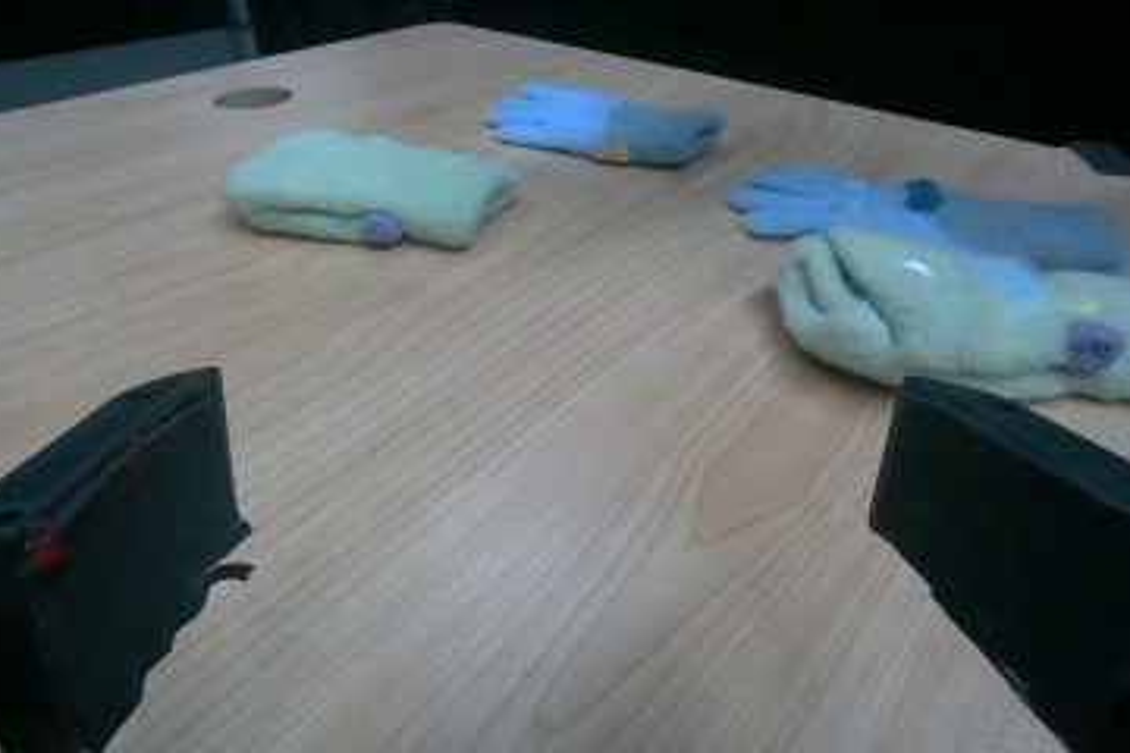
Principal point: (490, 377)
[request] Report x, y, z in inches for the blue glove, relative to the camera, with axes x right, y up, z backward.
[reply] 2.5, 5.3, -14.2
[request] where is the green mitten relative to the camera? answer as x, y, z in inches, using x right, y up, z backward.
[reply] -2.0, 3.0, -10.8
